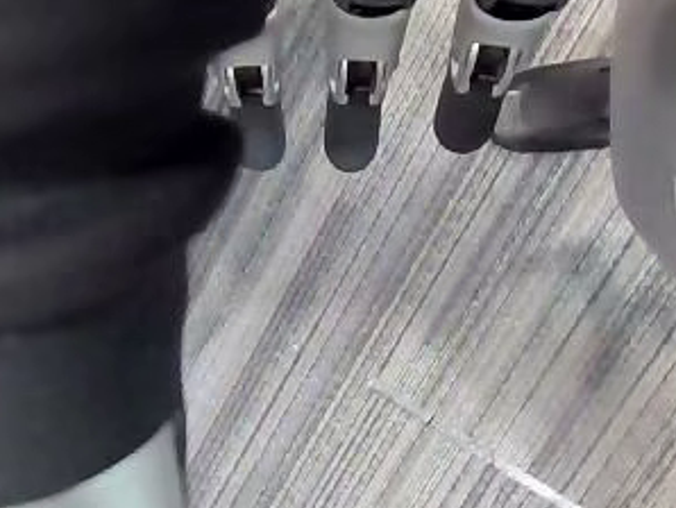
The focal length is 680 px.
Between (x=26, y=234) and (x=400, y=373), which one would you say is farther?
(x=400, y=373)

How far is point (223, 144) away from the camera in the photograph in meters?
0.066

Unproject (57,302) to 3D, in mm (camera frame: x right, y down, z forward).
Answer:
(-23, 4, 57)

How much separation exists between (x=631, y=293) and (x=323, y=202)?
26.9cm

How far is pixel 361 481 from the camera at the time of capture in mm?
624

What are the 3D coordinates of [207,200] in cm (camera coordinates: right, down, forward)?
(-1.2, -0.5, 6.5)

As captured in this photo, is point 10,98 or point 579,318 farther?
point 579,318

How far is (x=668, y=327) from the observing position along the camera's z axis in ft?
1.804

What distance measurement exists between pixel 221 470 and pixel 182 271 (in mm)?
628

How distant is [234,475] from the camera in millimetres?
655

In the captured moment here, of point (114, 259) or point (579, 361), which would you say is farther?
point (579, 361)

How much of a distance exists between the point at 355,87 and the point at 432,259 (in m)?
0.423

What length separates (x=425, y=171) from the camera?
590mm

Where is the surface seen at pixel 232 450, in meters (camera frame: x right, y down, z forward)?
(-0.099, 0.185, 0.654)

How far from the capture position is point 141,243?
0.197 ft

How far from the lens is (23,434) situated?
0.203ft

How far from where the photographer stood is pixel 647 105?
0.450 ft

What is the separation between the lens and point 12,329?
57 millimetres

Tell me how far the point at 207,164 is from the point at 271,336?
58.3cm

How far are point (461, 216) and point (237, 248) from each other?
21.0cm

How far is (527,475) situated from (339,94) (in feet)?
1.606
